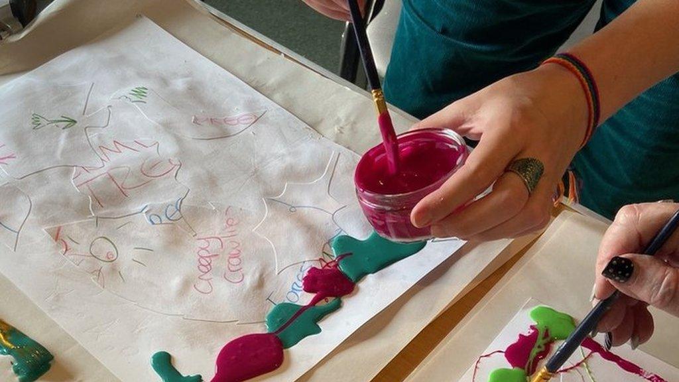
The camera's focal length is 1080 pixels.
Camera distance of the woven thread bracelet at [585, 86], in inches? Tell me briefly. It's 31.0 inches away.
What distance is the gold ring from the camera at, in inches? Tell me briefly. Its depth is about 29.1 inches.
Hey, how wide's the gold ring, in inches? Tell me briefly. Maybe 0.9 inches.
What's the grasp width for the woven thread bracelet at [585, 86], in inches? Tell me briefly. I'd estimate 0.4 inches.
